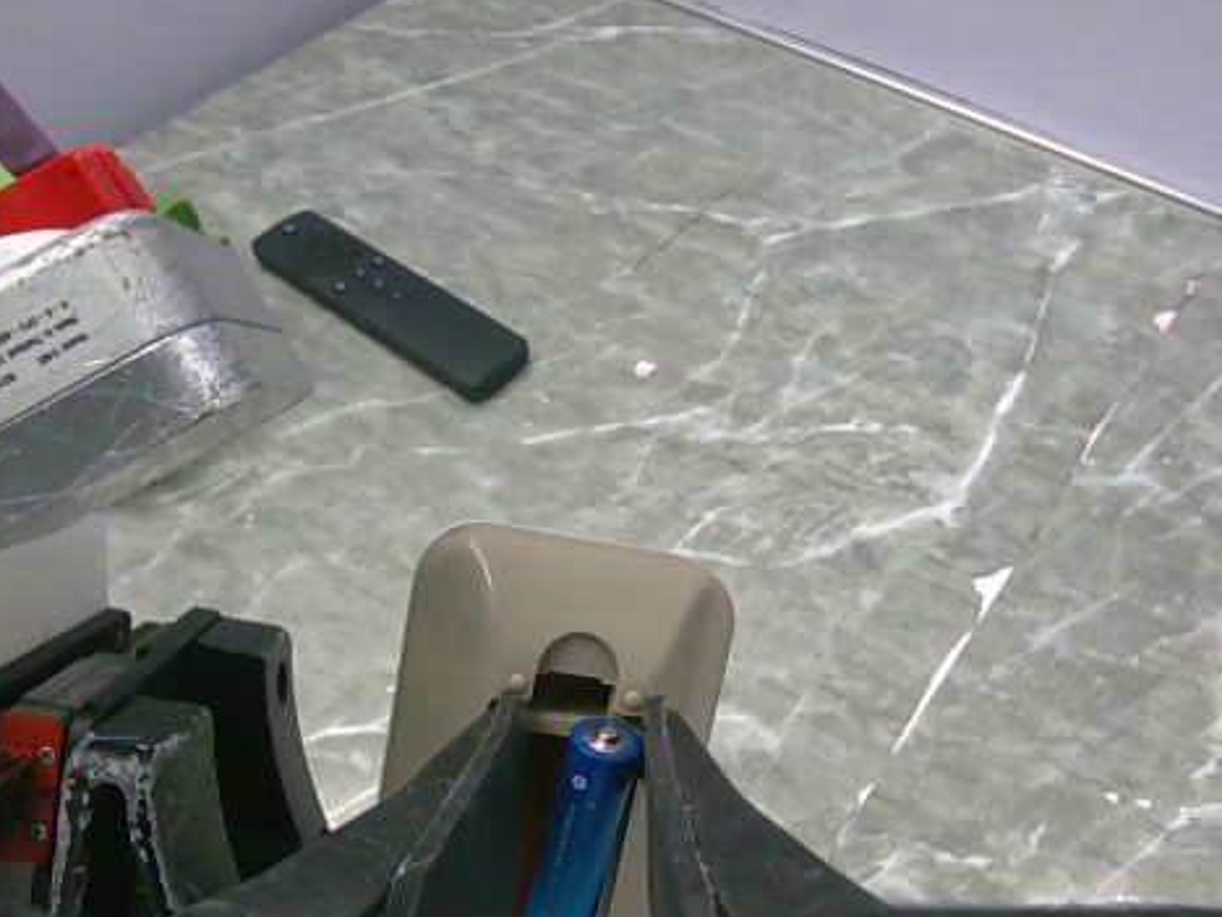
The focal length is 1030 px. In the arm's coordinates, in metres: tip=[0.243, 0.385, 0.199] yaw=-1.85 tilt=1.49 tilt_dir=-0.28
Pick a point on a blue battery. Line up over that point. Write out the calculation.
Blue battery: at (604, 748)
Where the gripper would land: (577, 732)
Gap right in the image ≈ 0.005 m
Gap up in the image ≈ -0.006 m
Image right, in the arm's axes = (cos(yaw), sin(yaw)) = (cos(-1.85), sin(-1.85)) = (-0.276, -0.961)
Image up, in the arm's axes = (-sin(yaw), cos(yaw)) = (0.961, -0.276)
Move = gap right * image right + gap up * image up = 0.005 * (-0.276, -0.961) + (-0.006) * (0.961, -0.276) = (-0.007, -0.003) m
Goal = tip + move = (0.243, 0.385) + (-0.007, -0.003) = (0.236, 0.382) m
Distance to move = sqrt((-0.007)^2 + (-0.003)^2) = 0.008 m
Already lined up (within 0.02 m)? 0.008 < 0.02, so yes
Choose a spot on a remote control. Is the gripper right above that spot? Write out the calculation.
Remote control: at (309, 252)
Where the gripper would land: (577, 732)
Gap right in the image ≈ -0.143 m
Gap up in the image ≈ 0.344 m
Image right, in the arm's axes = (cos(yaw), sin(yaw)) = (cos(-1.85), sin(-1.85)) = (-0.276, -0.961)
Image up, in the arm's axes = (-sin(yaw), cos(yaw)) = (0.961, -0.276)
Move = gap right * image right + gap up * image up = -0.143 * (-0.276, -0.961) + 0.344 * (0.961, -0.276) = (0.370, 0.042) m
Goal = tip + move = (0.243, 0.385) + (0.370, 0.042) = (0.613, 0.427) m
Distance to move = sqrt(0.370^2 + 0.042^2) = 0.372 m
Lined up (within 0.02 m)? 0.372 >= 0.02, so no
